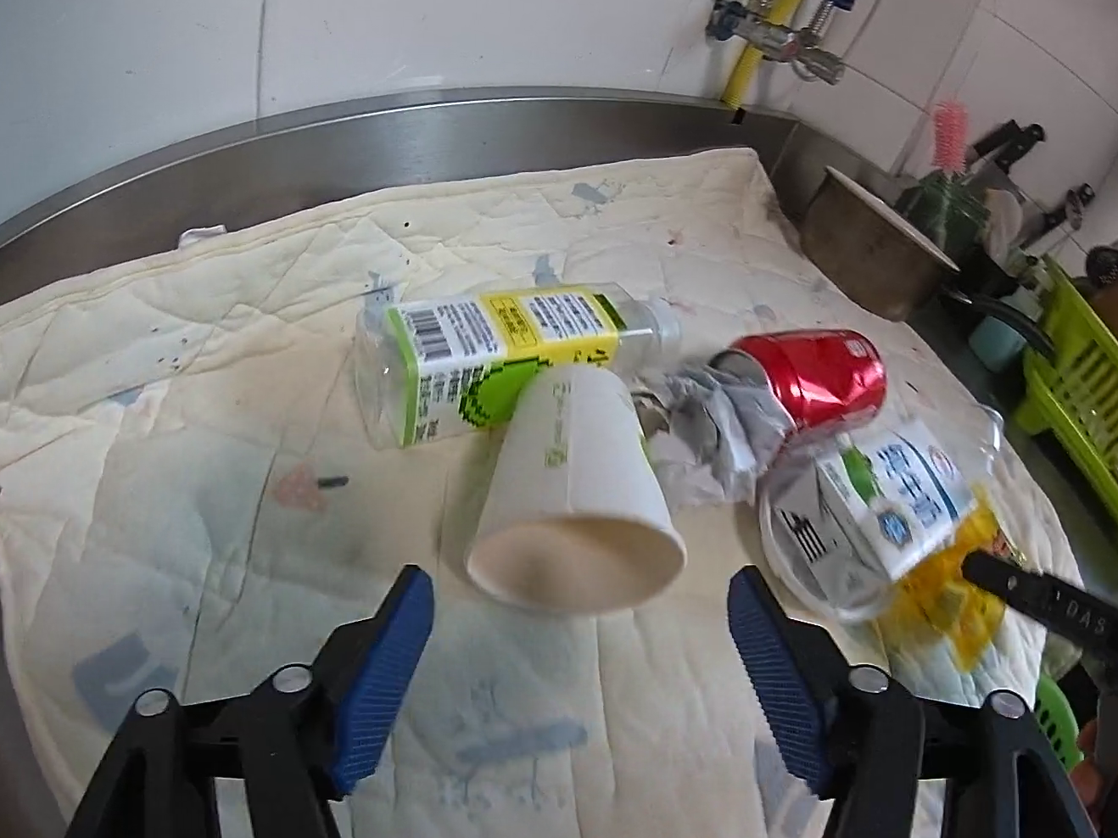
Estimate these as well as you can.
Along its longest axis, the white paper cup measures nine centimetres.
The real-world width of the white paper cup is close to six centimetres.
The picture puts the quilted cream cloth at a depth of fifteen centimetres.
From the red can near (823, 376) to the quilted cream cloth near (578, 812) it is twenty-three centimetres.
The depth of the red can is twenty-five centimetres.
